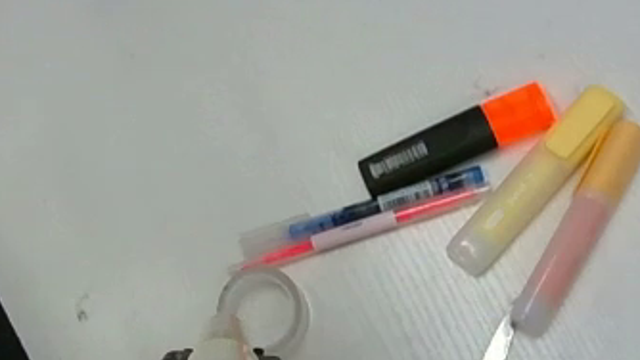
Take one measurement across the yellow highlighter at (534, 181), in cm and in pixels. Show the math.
True span ≈ 11.7 cm
Edge pixels: (458, 266), (612, 95)
Apparent span = √((612 − 458)² + (266 − 95)²) = 230 px
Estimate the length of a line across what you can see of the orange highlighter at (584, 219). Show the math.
True span ≈ 11.9 cm
Edge pixels: (525, 332), (635, 123)
Apparent span = √((635 − 525)² + (332 − 123)²) = 236 px
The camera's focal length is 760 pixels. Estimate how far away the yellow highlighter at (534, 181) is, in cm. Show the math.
Distance from the camera = focal length × true span ÷ apparent span = 760 × 11.7 ÷ 230 = 38.7 cm
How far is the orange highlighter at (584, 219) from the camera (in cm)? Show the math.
Distance from the camera = focal length × true span ÷ apparent span = 760 × 11.9 ÷ 236 = 38.3 cm
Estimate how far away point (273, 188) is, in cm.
45.2
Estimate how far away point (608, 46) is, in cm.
40.7
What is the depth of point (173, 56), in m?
0.495
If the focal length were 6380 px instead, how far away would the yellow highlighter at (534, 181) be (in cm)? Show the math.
Distance from the camera = focal length × true span ÷ apparent span = 6380 × 11.7 ÷ 230 = 324.5 cm
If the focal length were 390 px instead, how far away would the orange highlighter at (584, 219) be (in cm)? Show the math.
Distance from the camera = focal length × true span ÷ apparent span = 390 × 11.9 ÷ 236 = 19.7 cm
